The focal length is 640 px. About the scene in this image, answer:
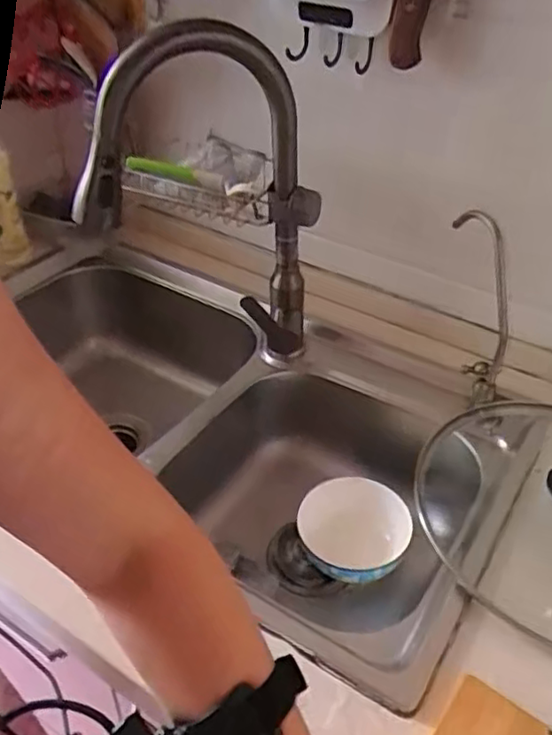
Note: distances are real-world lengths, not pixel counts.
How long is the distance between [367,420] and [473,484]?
0.529 feet

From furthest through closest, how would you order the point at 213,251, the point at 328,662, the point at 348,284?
the point at 213,251 > the point at 348,284 > the point at 328,662

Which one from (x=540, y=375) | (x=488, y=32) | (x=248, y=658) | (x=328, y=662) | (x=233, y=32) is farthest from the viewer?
(x=540, y=375)

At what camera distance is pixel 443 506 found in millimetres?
763

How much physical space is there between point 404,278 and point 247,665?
0.66 m

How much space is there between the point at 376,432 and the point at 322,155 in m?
0.48

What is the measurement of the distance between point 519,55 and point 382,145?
231mm

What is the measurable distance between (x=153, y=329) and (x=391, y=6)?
600 mm

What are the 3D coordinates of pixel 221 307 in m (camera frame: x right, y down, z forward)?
(-0.084, -0.092, 0.985)

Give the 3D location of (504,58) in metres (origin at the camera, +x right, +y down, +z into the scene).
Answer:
(0.262, -0.354, 0.741)

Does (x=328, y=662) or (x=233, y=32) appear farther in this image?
(x=233, y=32)

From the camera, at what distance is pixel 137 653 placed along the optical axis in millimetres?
352

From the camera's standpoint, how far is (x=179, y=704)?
338mm

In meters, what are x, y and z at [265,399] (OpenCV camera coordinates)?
(-0.015, 0.045, 0.894)

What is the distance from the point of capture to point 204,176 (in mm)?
735

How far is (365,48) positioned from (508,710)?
2.311 ft

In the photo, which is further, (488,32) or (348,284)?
(348,284)

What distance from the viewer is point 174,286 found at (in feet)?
3.36

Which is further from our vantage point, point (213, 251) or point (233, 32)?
point (213, 251)

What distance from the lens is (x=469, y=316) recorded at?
0.86 meters

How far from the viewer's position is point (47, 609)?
55.4 cm

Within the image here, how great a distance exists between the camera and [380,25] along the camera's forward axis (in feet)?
2.31

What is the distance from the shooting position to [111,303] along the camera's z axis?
1099 mm
